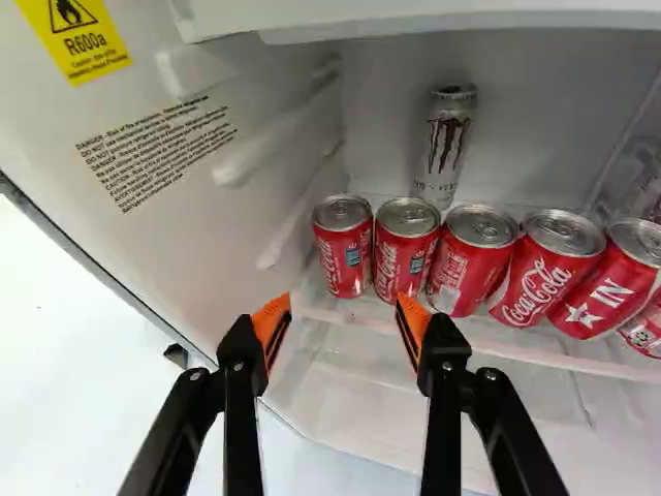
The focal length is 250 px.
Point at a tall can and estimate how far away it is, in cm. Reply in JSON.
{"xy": [561, 247], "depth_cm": 17.6}
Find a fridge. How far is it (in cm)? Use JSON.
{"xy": [176, 157], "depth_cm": 12.9}
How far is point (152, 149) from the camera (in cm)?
11.7
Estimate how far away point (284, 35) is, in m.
0.121
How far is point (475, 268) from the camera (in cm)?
19.7
